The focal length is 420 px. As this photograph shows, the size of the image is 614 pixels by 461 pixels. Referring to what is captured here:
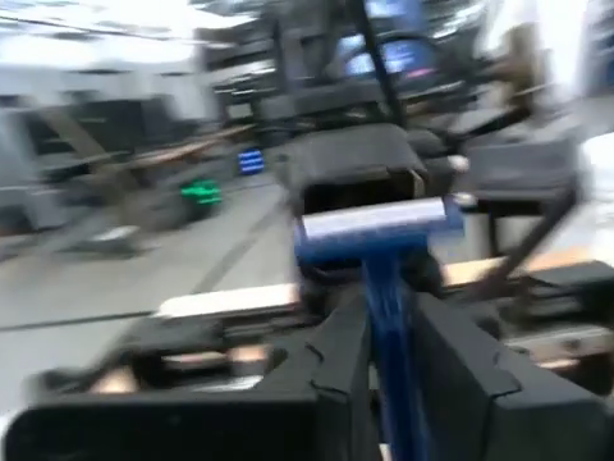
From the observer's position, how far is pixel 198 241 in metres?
4.385

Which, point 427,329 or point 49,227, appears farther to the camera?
point 49,227

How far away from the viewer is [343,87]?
0.684 feet

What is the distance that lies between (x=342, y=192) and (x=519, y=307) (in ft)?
0.284

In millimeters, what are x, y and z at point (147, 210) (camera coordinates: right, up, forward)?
(-1791, 224, 4903)

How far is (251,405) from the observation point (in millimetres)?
36

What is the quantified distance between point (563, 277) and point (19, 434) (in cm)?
16.7

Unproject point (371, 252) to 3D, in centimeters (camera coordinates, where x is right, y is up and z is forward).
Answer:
(1.5, -0.5, 9.7)

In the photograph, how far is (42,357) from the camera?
8.808 ft

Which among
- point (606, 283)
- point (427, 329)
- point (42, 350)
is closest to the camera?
point (427, 329)

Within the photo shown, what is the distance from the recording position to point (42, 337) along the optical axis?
2.986 metres

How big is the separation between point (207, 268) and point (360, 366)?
142.45 inches

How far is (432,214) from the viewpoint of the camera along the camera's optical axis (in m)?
0.095

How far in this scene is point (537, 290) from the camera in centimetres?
15.5

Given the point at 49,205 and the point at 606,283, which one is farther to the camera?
the point at 49,205

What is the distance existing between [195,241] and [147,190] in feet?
3.222

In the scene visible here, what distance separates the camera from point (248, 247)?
386.3 centimetres
